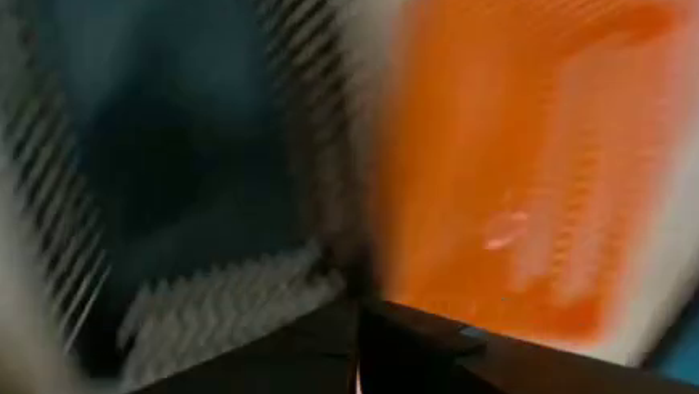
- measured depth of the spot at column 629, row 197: 339 mm
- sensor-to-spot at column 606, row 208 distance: 332 mm
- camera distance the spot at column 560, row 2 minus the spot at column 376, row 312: 195 mm
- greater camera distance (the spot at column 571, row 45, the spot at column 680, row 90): The spot at column 680, row 90
